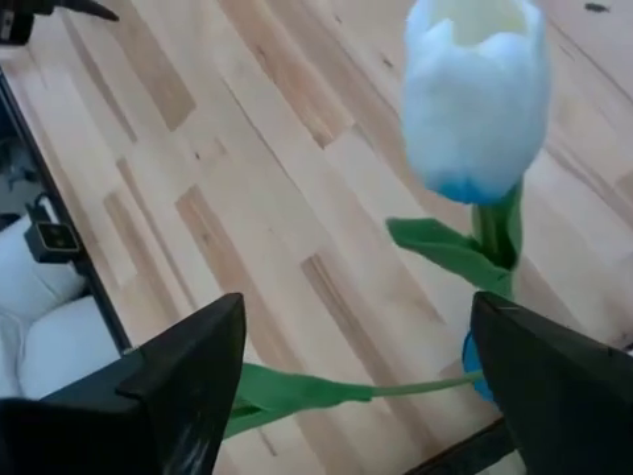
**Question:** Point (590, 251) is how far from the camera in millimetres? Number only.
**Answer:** 342

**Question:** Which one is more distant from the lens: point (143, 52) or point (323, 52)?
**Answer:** point (143, 52)

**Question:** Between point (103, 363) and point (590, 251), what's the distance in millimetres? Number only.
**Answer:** 714

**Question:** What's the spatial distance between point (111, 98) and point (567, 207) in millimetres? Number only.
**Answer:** 541

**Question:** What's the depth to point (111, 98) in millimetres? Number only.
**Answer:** 555

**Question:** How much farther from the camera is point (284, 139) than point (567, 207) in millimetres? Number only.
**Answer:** 105

